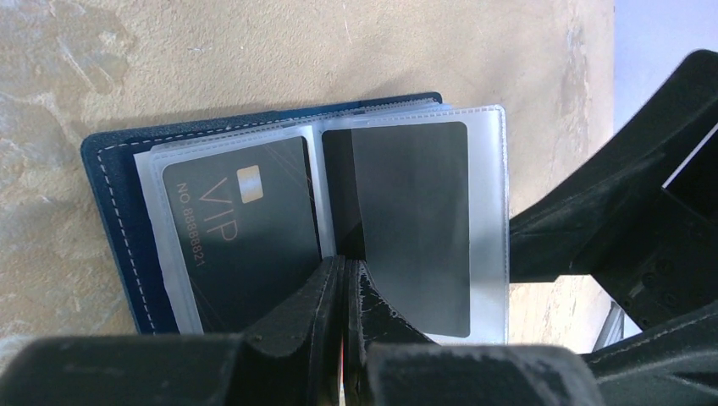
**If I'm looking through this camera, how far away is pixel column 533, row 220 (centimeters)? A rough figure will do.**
About 14cm.

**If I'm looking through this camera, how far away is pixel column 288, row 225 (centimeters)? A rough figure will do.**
About 13cm.

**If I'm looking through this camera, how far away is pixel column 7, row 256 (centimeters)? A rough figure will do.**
About 9cm.

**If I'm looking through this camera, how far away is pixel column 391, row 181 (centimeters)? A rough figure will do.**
About 13cm.

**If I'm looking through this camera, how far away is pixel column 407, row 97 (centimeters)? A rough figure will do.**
About 18cm.

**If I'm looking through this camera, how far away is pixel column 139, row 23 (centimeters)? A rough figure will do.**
About 10cm.

